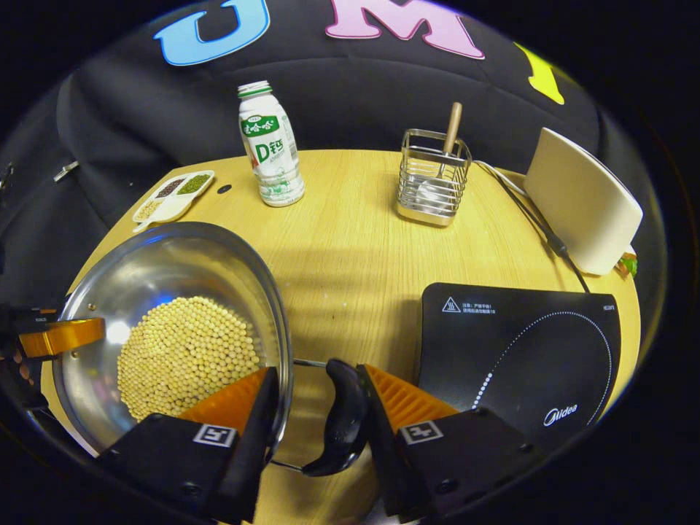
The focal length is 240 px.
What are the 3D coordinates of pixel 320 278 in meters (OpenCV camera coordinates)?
(-0.030, 0.019, 0.237)

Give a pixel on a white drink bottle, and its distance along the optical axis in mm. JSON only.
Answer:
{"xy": [270, 146], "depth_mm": 235}

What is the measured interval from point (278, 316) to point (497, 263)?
258mm

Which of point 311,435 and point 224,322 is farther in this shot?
point 224,322

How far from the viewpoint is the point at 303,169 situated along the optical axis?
395mm

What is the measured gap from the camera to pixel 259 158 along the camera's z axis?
0.810ft

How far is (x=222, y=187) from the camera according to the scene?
37.2cm

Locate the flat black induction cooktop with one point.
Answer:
(525,350)

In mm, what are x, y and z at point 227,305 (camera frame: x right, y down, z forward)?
(-105, 43, 179)

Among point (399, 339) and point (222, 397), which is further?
point (399, 339)

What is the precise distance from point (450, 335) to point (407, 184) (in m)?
0.20

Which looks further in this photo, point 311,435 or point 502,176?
point 502,176

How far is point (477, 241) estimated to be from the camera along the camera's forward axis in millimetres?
270

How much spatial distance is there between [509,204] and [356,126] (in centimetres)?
41.0

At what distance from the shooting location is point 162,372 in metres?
0.14

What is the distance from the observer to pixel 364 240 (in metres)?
0.27

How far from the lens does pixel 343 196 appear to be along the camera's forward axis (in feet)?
1.09

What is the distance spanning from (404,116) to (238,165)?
422 mm

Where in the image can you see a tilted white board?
[583,200]

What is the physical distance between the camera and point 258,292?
0.14 meters

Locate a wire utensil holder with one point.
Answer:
(434,175)
